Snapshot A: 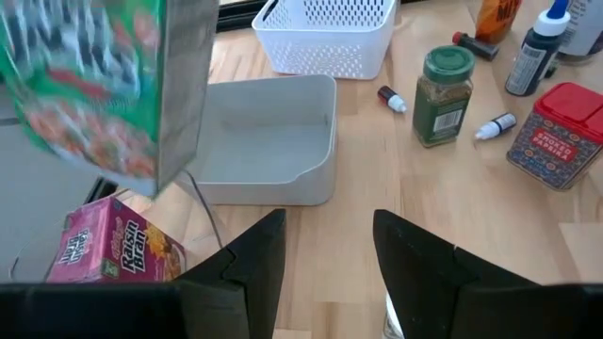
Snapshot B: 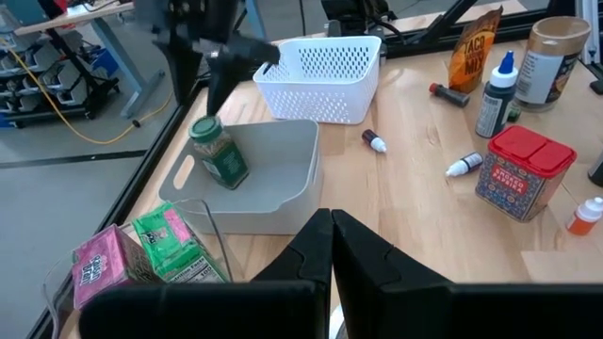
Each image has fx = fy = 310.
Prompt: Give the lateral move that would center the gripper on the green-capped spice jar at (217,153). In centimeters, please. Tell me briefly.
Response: Looks like 12.9 centimeters left.

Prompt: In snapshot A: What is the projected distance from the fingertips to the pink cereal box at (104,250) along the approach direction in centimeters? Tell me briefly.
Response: Around 9.4 centimeters to go.

